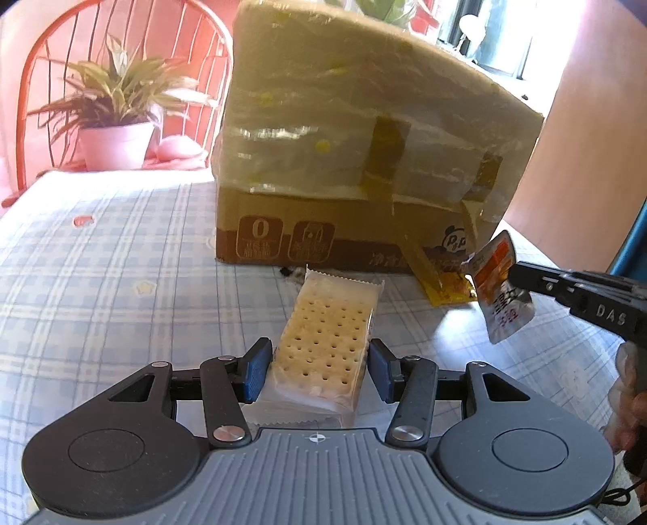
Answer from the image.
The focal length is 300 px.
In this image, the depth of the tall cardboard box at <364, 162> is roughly 21.1 cm.
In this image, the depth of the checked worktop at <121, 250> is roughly 25.0 cm.
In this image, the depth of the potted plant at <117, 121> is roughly 36.7 cm.
